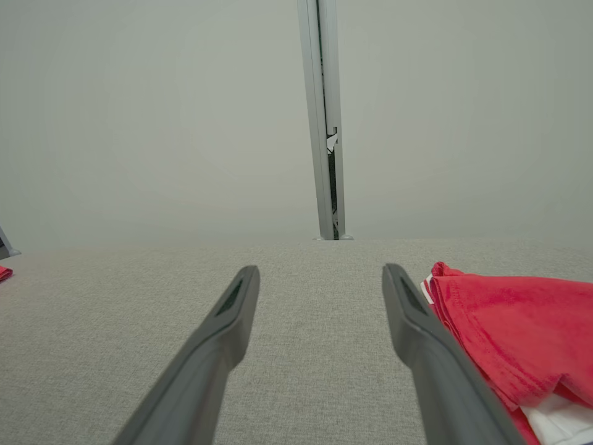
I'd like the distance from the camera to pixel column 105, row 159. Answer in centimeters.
Depth: 80cm.
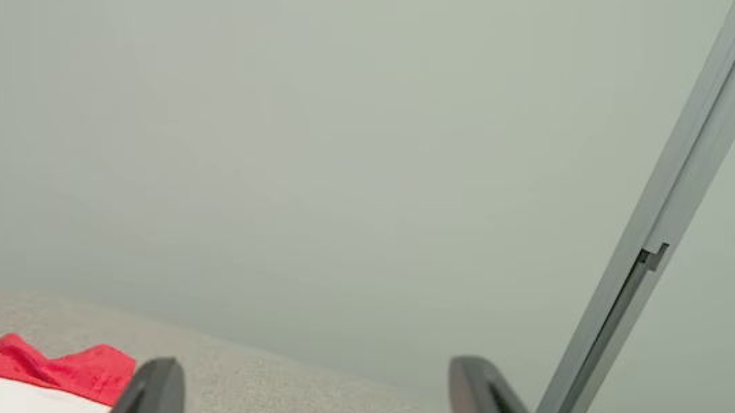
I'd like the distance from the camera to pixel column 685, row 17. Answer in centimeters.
Depth: 73cm.
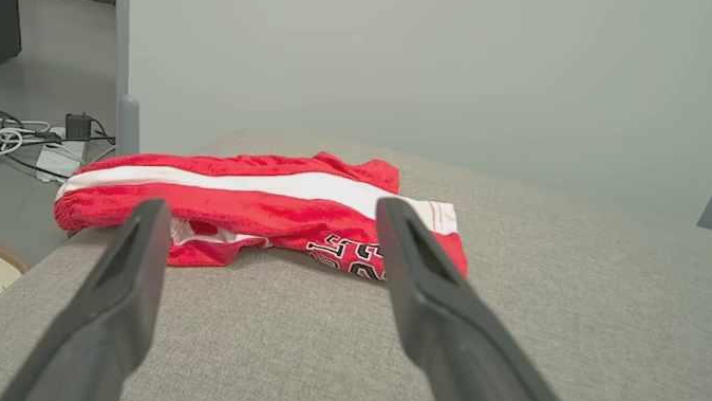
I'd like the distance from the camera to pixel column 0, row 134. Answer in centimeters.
Depth: 116cm.
